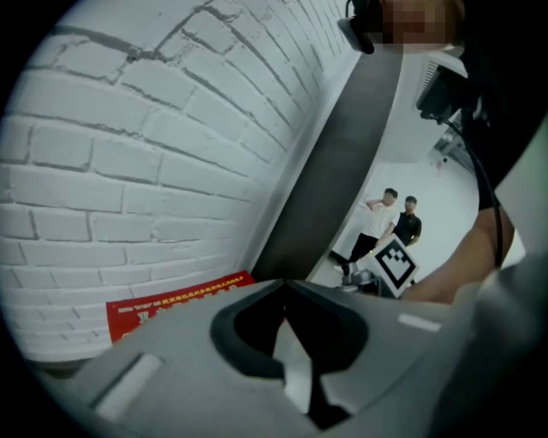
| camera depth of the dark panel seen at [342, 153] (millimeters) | 356 |
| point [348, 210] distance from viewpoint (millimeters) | 344 |
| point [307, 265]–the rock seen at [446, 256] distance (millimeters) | no rock visible |
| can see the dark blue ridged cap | no |
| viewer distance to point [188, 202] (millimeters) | 236 |
